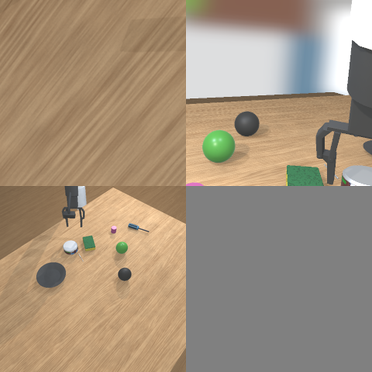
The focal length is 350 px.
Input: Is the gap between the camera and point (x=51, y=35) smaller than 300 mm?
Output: Yes
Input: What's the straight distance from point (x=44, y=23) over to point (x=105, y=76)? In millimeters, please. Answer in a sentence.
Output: From point (x=44, y=23) to point (x=105, y=76) it is 36 mm.
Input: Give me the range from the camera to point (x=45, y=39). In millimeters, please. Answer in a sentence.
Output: Point (x=45, y=39) lies at roughly 159 mm from the camera.
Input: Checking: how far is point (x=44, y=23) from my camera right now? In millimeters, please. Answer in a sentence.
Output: Point (x=44, y=23) lies at roughly 158 mm from the camera.
